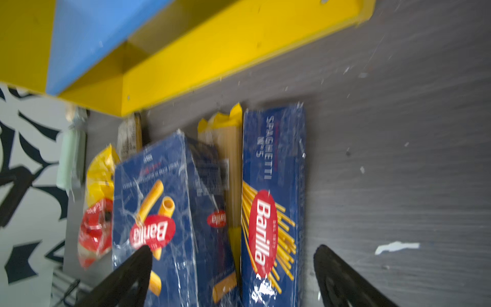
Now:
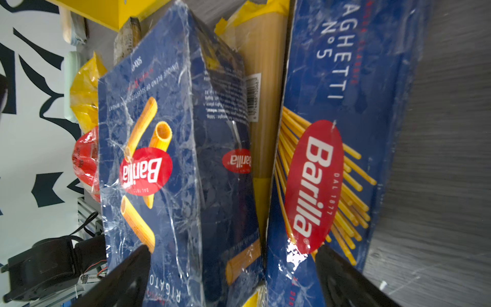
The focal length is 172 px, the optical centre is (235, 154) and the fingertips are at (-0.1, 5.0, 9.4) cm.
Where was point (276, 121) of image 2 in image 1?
[240, 188]
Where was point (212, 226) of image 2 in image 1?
[203, 264]
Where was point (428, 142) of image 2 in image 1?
[322, 197]
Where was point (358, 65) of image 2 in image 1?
[276, 161]
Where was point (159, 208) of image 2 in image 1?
[165, 257]
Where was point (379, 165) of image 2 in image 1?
[295, 214]
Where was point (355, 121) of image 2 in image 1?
[279, 190]
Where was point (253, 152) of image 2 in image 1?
[227, 210]
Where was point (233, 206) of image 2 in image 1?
[215, 249]
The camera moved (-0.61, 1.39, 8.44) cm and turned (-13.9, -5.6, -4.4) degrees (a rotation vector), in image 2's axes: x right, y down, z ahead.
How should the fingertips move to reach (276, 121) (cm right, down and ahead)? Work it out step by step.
Match in image 1: (240, 188)
Lens distortion: small, but non-square pixels can throw off triangulation
Depth: about 15.3 cm
Right of the camera = (x - centre x) * depth / focal length = (276 - 235) * 15.3 / 172 = 3.6 cm
Down from the camera = (y - centre y) * depth / focal length = (121 - 154) * 15.3 / 172 = -2.9 cm
From the fingertips = (right, down, depth) - fingertips = (3.6, -2.9, 15.3) - (-0.1, 5.0, 9.4) = (3.7, -7.9, 5.9) cm
Would closing now pinch that exact spot? no
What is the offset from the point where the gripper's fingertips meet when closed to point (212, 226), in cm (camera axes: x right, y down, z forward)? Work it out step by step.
Match in image 1: (203, 264)
Lens distortion: small, but non-square pixels can throw off triangulation
Depth: about 9.9 cm
Right of the camera: about -1.3 cm
Down from the camera: about 3.9 cm
From the fingertips = (right, down, depth) - fingertips = (-1.3, 3.9, 9.9) - (-0.1, 5.0, 9.4) = (-1.2, -1.1, 0.5) cm
Would closing now pinch that exact spot? maybe
